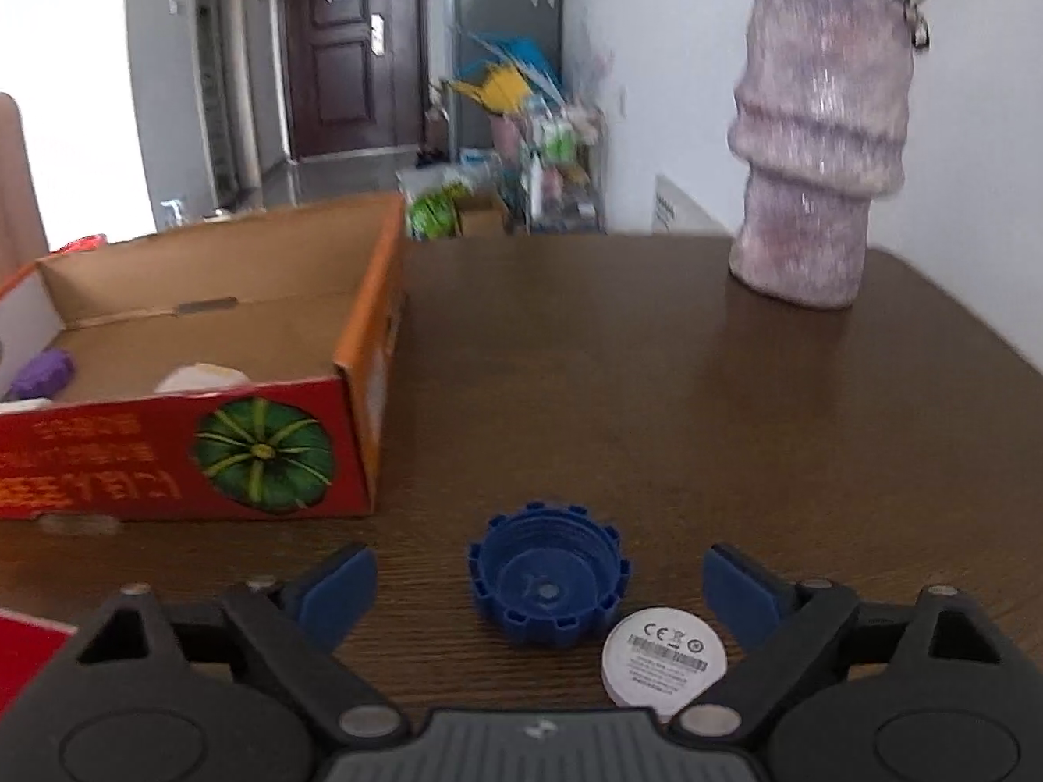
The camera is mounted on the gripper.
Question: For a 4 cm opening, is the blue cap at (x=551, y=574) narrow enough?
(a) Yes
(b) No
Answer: (b) No

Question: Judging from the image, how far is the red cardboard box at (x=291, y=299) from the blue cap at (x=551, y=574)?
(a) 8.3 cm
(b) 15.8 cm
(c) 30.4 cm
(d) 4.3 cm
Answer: (c) 30.4 cm

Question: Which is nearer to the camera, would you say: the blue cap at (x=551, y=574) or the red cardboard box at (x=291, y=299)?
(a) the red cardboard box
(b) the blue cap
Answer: (b) the blue cap

